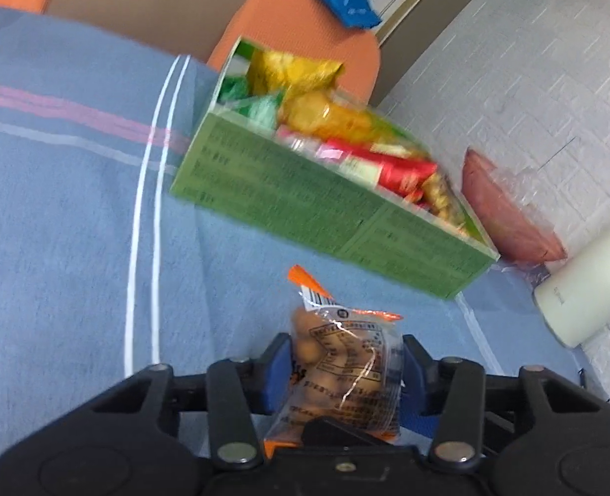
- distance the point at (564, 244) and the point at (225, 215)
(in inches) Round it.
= 25
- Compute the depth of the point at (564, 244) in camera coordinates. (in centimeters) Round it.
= 58
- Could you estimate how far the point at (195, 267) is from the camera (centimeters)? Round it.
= 20
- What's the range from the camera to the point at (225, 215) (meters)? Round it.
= 0.24
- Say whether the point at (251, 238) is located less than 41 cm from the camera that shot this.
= Yes.
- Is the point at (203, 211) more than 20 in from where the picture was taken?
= No.
